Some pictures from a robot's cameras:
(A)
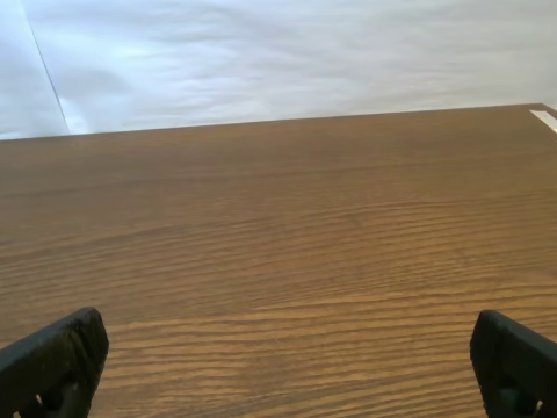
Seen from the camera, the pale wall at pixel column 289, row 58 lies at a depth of 57.0 cm.
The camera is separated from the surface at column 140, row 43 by 53.4 cm.
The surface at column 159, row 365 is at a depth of 27.0 cm.
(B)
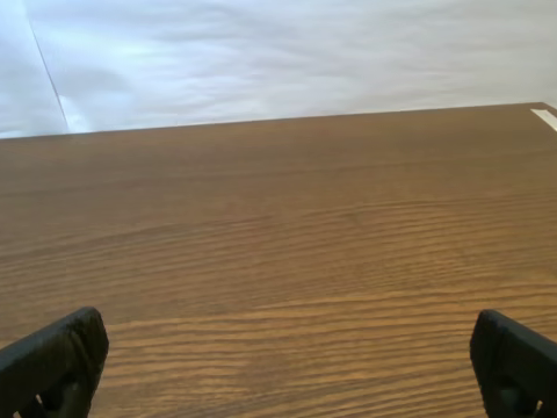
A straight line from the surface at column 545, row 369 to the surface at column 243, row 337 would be 24.0 cm long.
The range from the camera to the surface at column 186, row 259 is 35.8 cm.
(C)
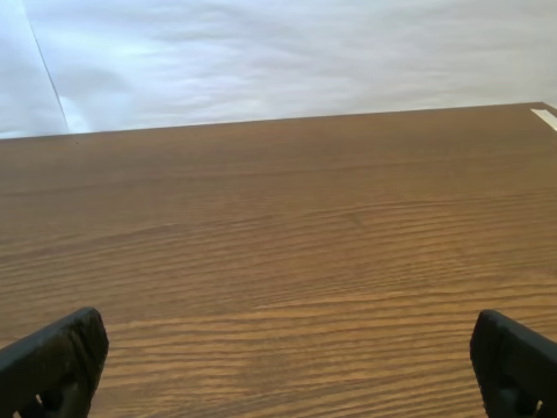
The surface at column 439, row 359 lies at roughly 26.6 cm from the camera.
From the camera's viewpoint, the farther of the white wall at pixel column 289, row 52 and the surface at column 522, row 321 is the white wall at pixel column 289, row 52.
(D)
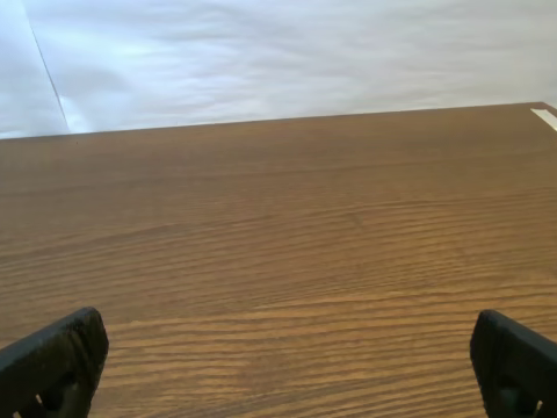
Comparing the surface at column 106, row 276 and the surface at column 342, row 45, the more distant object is the surface at column 342, row 45.
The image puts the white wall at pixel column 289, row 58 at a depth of 57.0 cm.
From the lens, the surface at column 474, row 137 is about 55.6 cm away.
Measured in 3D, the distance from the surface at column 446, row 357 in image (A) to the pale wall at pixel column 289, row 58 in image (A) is 46.0 cm.
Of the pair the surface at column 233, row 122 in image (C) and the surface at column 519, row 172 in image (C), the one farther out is the surface at column 233, row 122 in image (C).
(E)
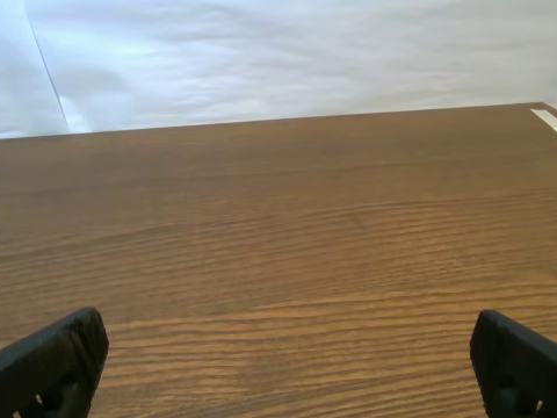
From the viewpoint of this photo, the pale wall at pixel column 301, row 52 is 56.8 cm away.
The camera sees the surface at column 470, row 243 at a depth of 36.7 cm.
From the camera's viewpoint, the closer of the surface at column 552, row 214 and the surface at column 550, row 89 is the surface at column 552, row 214.
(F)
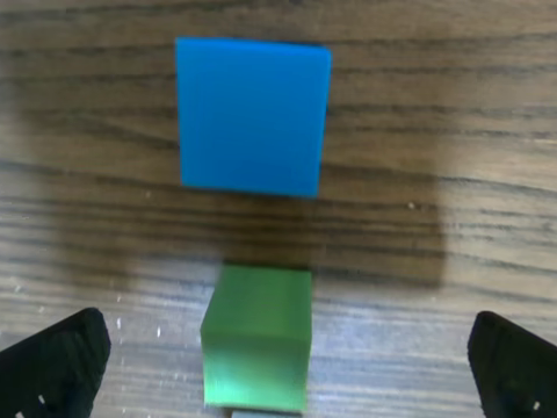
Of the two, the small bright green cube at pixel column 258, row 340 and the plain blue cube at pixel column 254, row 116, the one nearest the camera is the plain blue cube.
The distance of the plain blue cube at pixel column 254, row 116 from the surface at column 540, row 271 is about 9.6 cm.
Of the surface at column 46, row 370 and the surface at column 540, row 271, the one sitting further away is the surface at column 540, row 271.
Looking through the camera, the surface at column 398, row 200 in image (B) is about 42.9 cm away.
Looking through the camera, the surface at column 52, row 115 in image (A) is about 58.0 cm away.
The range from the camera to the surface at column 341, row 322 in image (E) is 29.5 cm.
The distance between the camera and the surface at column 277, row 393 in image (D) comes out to 25.0 cm.
